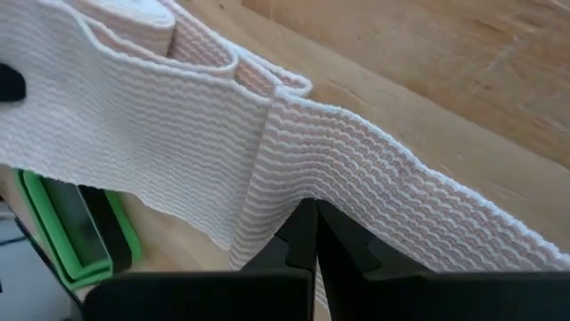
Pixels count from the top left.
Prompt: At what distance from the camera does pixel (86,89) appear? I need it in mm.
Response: 108 mm.

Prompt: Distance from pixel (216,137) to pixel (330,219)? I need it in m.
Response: 0.050 m.

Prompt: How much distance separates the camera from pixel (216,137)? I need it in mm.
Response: 104 mm.

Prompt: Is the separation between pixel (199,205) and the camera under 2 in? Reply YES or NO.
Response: NO.

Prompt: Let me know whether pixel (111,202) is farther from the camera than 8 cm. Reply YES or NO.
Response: YES.

